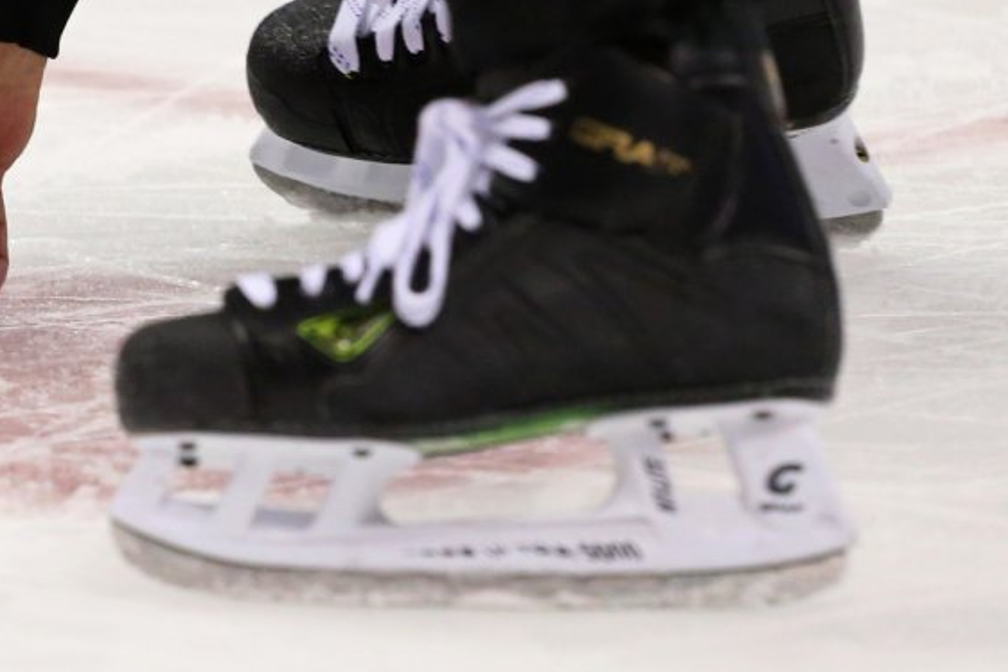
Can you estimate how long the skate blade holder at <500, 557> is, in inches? 10 in.
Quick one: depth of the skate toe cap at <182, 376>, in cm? 123 cm.
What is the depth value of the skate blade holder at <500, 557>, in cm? 120 cm.
